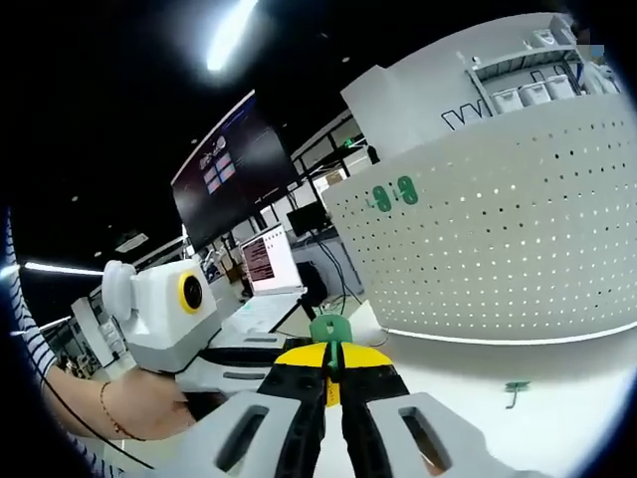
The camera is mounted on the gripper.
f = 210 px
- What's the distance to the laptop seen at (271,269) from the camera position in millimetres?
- Roughly 771 mm
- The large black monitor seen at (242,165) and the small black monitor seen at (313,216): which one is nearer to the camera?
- The large black monitor
